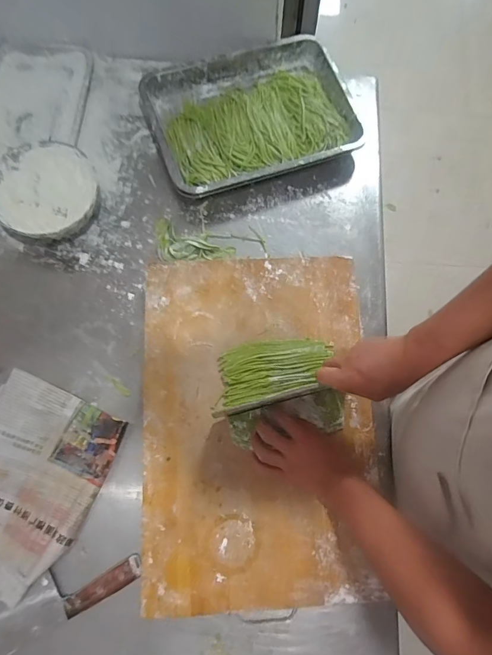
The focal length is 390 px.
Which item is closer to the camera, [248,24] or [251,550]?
[251,550]

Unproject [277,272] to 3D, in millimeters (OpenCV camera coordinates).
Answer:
(57, -85, 706)

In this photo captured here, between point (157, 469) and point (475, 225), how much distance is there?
176.0 cm

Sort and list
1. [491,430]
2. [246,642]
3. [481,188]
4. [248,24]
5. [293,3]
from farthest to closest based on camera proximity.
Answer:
[481,188], [293,3], [248,24], [246,642], [491,430]

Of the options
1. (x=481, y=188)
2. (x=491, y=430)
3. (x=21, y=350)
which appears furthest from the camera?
(x=481, y=188)

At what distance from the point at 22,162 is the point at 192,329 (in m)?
0.427

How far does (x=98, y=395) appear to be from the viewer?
646 millimetres

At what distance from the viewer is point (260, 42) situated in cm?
90.2

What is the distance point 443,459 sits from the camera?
378mm

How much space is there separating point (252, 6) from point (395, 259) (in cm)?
107.1

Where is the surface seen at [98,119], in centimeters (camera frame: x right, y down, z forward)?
(-29.0, -39.3, 84.4)

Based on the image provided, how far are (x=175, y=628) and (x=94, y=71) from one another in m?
1.051

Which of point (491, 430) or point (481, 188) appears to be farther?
point (481, 188)

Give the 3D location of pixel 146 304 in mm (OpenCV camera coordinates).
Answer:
(-170, -28, 680)

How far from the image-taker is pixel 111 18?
34.93 inches

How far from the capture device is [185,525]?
0.549 metres

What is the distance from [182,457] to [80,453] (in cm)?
15.8

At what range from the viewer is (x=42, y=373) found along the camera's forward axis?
2.146 ft

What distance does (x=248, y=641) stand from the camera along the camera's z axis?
0.512 metres

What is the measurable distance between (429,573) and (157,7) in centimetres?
106.4

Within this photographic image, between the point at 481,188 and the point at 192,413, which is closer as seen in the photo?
the point at 192,413

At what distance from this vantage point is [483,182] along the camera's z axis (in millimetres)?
1809

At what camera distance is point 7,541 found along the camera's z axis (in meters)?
0.553
